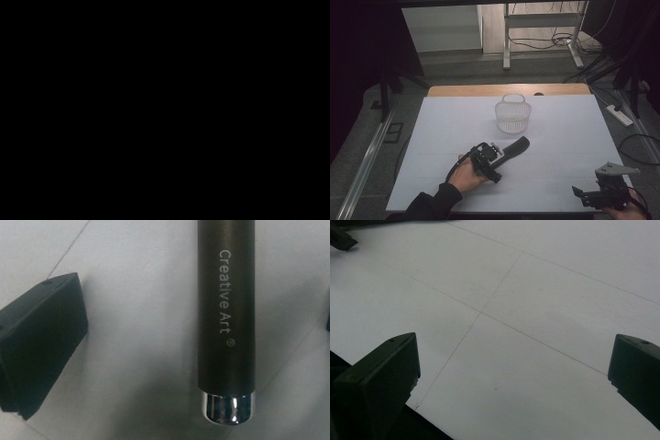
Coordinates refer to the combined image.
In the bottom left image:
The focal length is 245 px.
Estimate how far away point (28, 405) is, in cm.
5.7
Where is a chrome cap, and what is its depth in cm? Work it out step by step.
Location: (228, 409)
Opposite edges: (202, 408), (252, 409)
Size in pixels = √((252 - 202)² + (409 - 408)²) = 50 px
Real size ≈ 1.6 cm
Depth = focal length · real size / size in pixels = 245 · 1.6 / 50 = 7.8 cm
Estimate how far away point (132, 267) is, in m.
0.09
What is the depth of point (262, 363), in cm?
9.6
